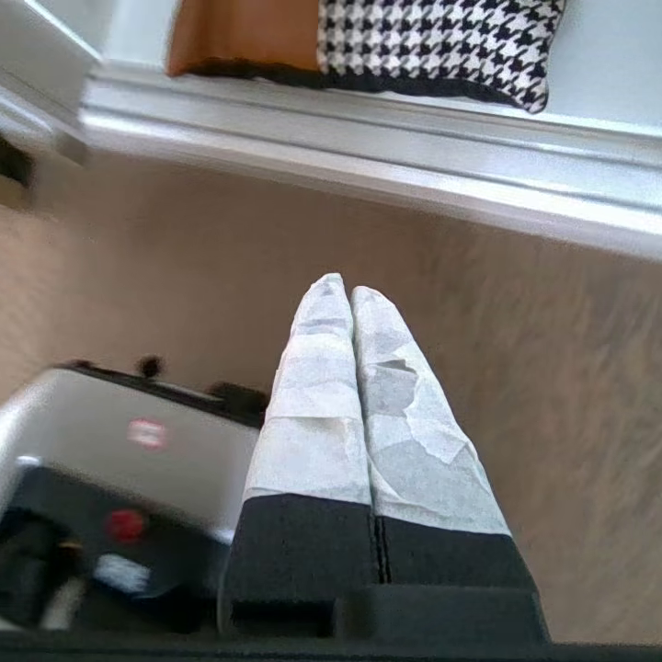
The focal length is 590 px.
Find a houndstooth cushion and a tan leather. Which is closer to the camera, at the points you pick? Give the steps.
Houndstooth cushion: at (413, 47), depth ≈ 56.8 cm
Tan leather: at (254, 30), depth ≈ 63.3 cm
Comparison: 56.8 < 63.3
Closer: houndstooth cushion
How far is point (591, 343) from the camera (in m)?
0.660
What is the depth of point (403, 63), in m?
0.581
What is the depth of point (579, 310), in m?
0.666
